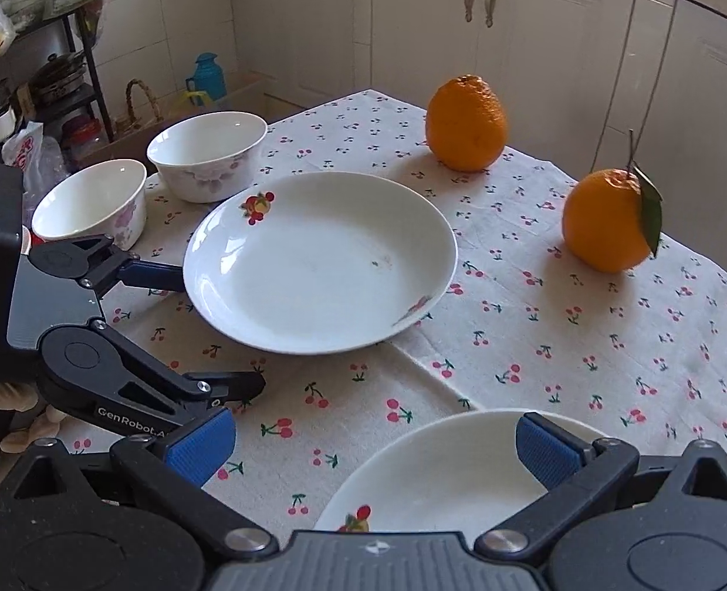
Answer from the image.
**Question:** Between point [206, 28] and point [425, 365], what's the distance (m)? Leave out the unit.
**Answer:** 1.891

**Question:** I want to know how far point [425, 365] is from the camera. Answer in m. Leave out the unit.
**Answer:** 0.253

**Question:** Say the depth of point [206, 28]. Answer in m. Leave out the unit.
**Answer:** 1.538

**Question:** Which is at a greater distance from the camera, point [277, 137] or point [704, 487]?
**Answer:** point [277, 137]

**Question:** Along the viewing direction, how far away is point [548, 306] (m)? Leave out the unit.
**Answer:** 0.292

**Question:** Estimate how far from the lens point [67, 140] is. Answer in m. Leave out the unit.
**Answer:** 1.216

